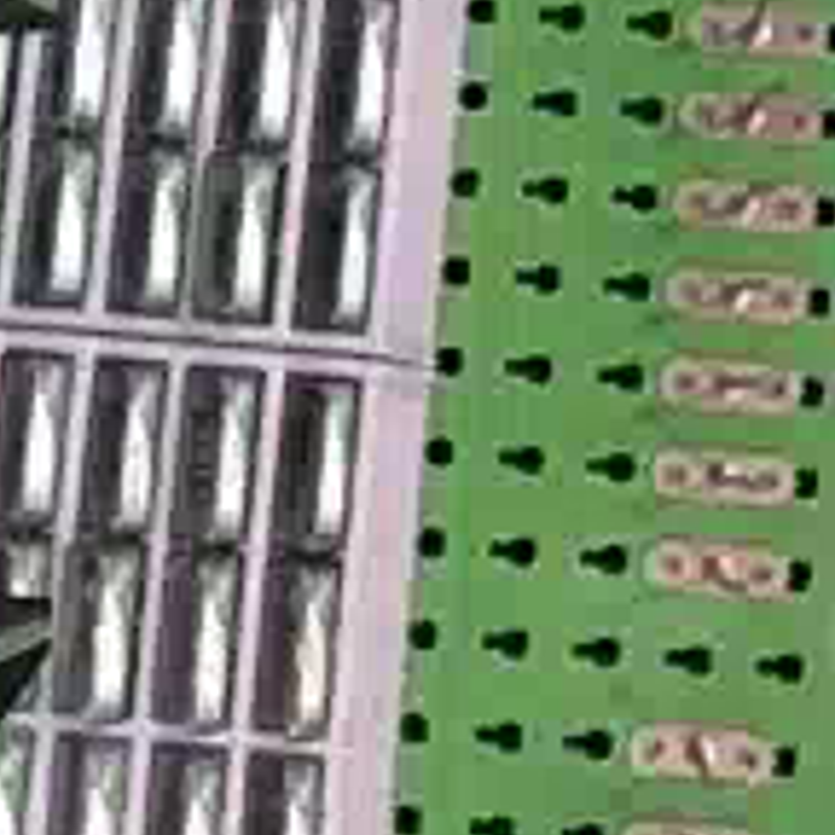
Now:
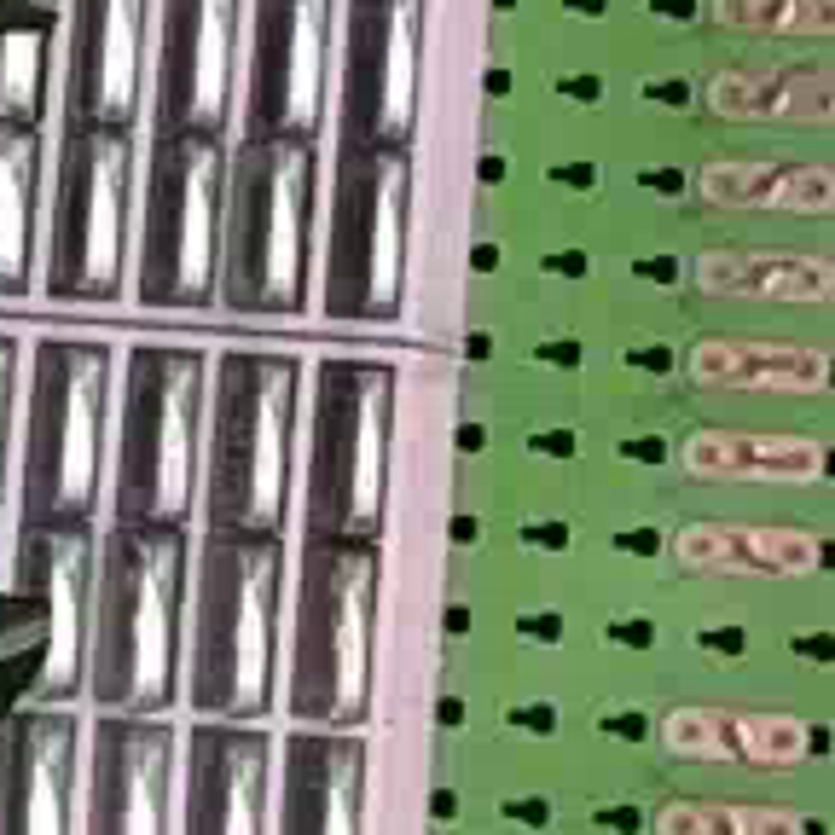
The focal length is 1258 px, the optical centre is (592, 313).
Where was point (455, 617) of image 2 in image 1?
[421, 633]
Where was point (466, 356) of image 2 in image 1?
[436, 371]
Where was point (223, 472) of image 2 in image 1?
[186, 484]
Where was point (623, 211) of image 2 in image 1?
[597, 229]
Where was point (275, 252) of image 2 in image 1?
[243, 263]
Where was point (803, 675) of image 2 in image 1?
[770, 697]
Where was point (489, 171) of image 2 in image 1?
[463, 185]
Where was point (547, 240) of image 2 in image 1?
[520, 256]
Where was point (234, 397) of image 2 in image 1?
[199, 408]
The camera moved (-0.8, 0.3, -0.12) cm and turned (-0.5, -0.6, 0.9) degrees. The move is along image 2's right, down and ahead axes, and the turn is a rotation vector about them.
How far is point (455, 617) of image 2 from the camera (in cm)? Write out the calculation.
Same point in image 1: (421, 633)
Lens distortion: small
With the camera's turn undone = (421, 633) rotated by (0.5, 0.6, -0.9) degrees = (440, 623)
Shift in x = 440 - 455 = -15 px
Pixels from centre = 440 - 592 = -152 px
Depth = (focal length * move right - pixels from centre * move ahead) / shift = (1258 * (-0.8) - (-152) * (-0.12)) / (-15) = (-1006.4 - 18.24) / (-15) = -1024.64 / (-15) = 68.3 cm
